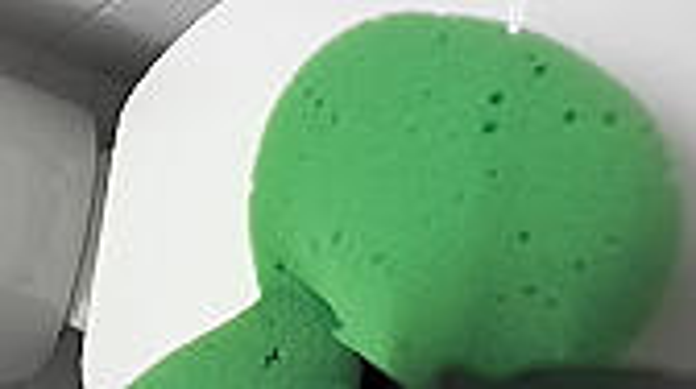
point [26, 130] camera depth: 32.1 cm.
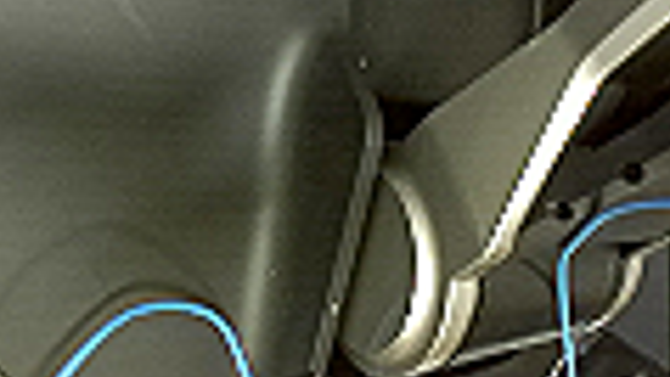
point [346, 188] camera depth: 24.9 cm.
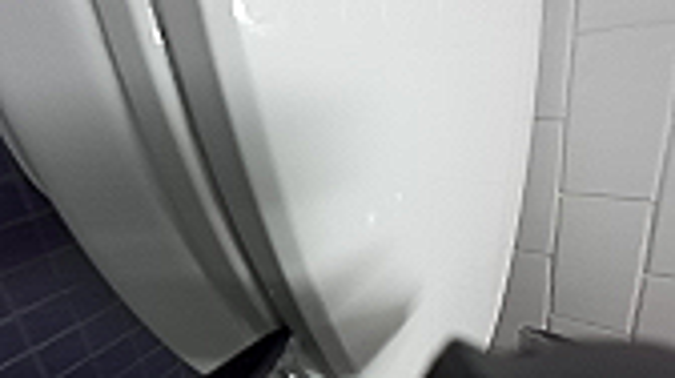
point [600, 74] camera depth: 35.2 cm.
